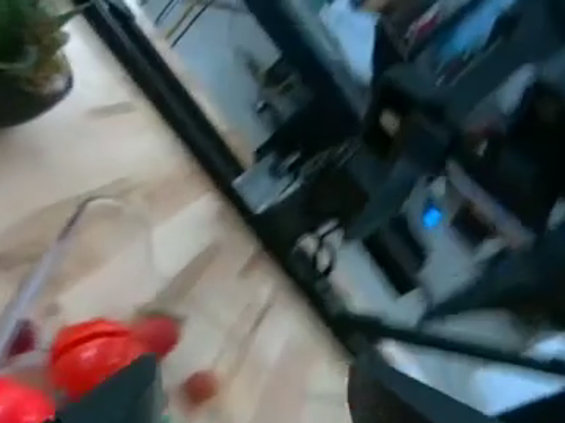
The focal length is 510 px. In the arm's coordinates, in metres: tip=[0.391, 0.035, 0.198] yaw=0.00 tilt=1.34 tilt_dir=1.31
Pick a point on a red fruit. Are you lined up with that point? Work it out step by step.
Red fruit: pixel (159, 327)
Going straight down, the gripper lands: below the picture
Error right in the picture ≈ 0.094 m
Error up in the picture ≈ 0.191 m
Picture right, in the arm's axes = (cos(yaw), sin(yaw)) = (cos(0.00), sin(0.00)) = (1.000, 0.000)
Picture up, in the arm's axes = (-sin(yaw), cos(yaw)) = (0.000, 1.000)
Move = error right × picture right + error up × picture up = 0.094 × (1.000, 0.000) + 0.191 × (0.000, 1.000) = (0.094, 0.191) m
New position = tip + move = (0.391, 0.035) + (0.094, 0.191) = (0.485, 0.226) m
Length of the move = √(0.094² + 0.191²) = 0.213 m
Lined up (within 0.02 m)? 0.213 ≥ 0.02, so no
